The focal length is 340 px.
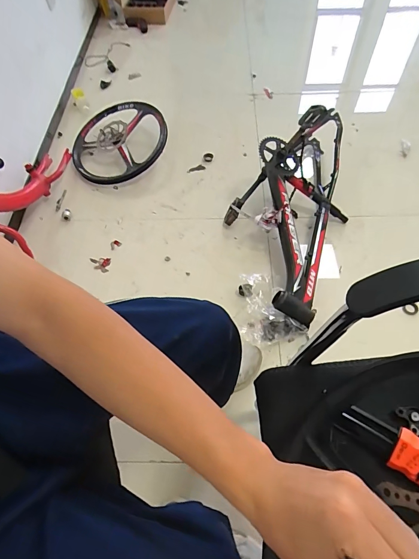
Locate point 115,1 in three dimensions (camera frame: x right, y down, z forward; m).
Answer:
(-0.539, -1.600, 1.960)

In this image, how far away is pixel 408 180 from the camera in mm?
1432

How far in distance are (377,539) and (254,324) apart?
82.8cm

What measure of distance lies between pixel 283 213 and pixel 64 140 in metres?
1.071

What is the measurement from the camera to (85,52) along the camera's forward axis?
183.2 cm

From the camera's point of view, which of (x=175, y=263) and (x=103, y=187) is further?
(x=103, y=187)

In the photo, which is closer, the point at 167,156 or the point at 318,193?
the point at 318,193

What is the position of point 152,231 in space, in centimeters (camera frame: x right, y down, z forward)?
(-20.7, -17.6, 124.5)

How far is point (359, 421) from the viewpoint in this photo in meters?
0.479

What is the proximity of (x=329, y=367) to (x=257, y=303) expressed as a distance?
1.724 feet

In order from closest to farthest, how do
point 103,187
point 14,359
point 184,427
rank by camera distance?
point 184,427 → point 14,359 → point 103,187

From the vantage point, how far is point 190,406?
284mm

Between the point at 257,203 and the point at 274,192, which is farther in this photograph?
the point at 257,203

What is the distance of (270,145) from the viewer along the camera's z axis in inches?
46.62

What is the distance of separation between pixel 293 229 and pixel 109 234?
66.3 centimetres

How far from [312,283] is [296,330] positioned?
0.160 metres

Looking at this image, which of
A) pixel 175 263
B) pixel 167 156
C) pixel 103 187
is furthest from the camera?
pixel 167 156

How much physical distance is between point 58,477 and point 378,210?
1.483 m

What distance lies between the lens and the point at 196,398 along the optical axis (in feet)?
0.970

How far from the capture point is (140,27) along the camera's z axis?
1.956 meters

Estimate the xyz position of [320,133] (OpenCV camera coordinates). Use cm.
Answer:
(46.1, -60.5, 141.5)

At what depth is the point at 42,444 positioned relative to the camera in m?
0.384

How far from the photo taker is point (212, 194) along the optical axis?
1.399 m
